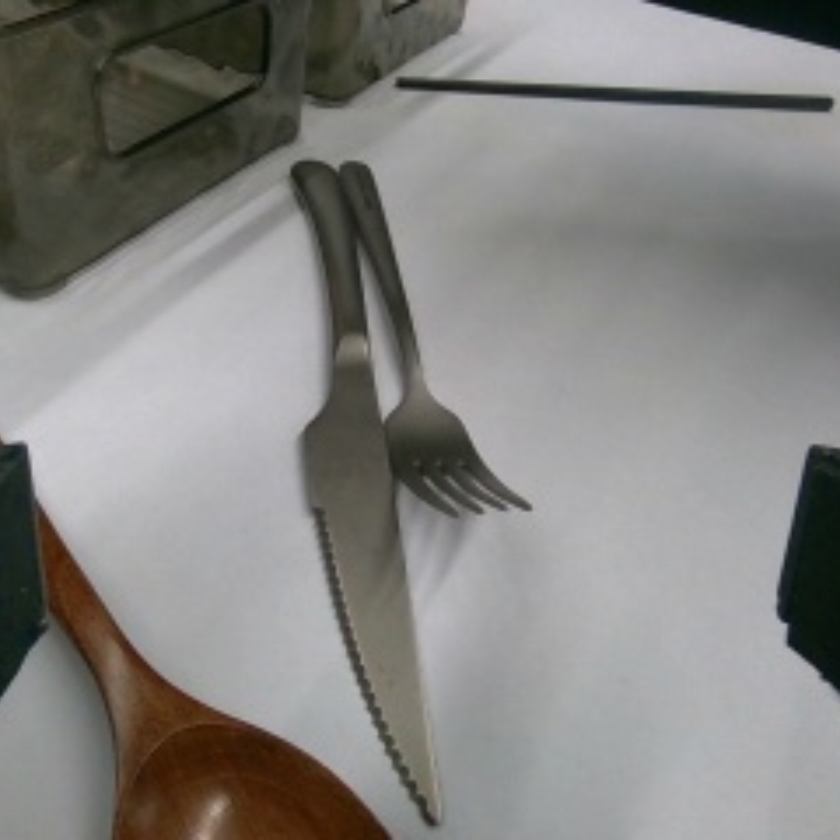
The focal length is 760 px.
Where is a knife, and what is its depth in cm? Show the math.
Position in the image: (344, 456)
Edges: (309, 501), (392, 488)
Apparent size = √((392 − 309)² + (501 − 488)²) = 84 px
Actual size ≈ 2.0 cm
Distance from the camera = focal length × actual size ÷ apparent size = 760 × 2.0 ÷ 84 = 18.1 cm
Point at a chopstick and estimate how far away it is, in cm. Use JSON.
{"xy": [449, 85], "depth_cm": 37.1}
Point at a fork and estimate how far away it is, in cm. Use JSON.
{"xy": [439, 463], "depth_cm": 19.5}
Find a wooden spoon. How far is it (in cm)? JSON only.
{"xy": [215, 778], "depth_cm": 12.6}
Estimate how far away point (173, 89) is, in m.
0.33
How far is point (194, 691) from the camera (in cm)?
15.0
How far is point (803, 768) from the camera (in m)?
0.15
